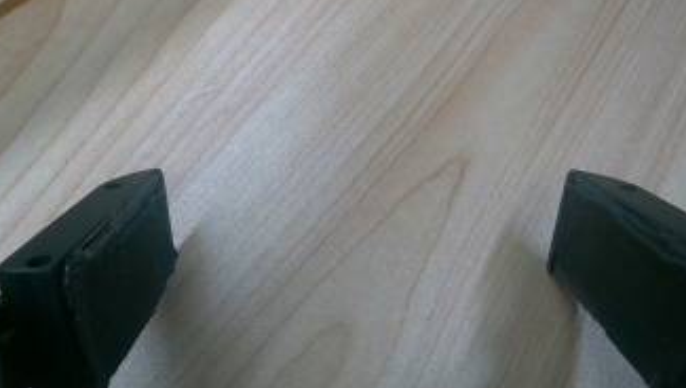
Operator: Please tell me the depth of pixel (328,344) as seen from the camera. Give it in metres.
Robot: around 0.092 m
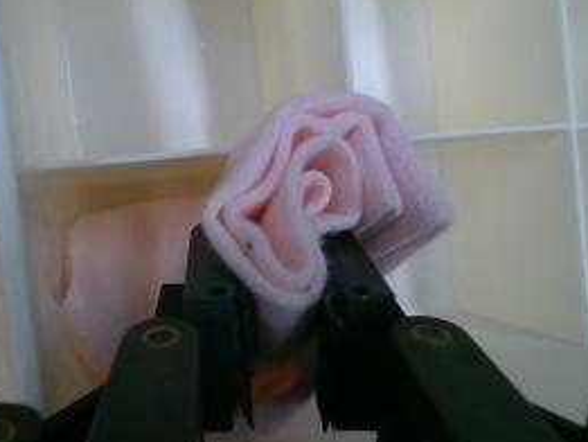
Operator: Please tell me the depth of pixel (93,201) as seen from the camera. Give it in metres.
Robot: around 0.127 m
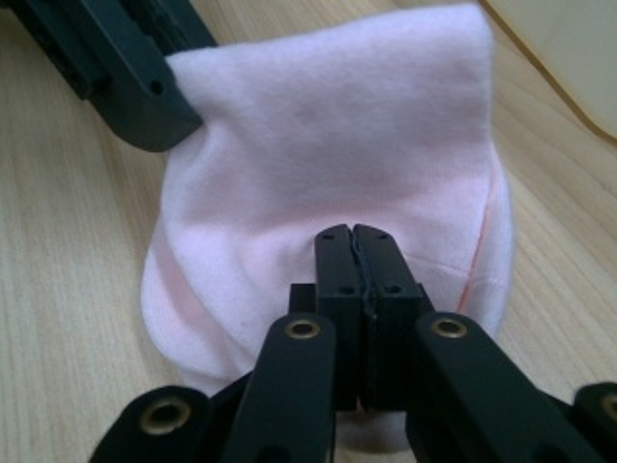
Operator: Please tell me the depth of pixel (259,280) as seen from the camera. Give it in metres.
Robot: around 0.096 m
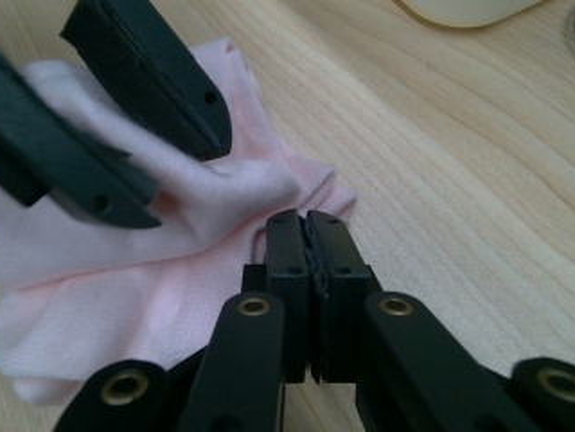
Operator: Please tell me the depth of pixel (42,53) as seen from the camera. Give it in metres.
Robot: around 0.154 m
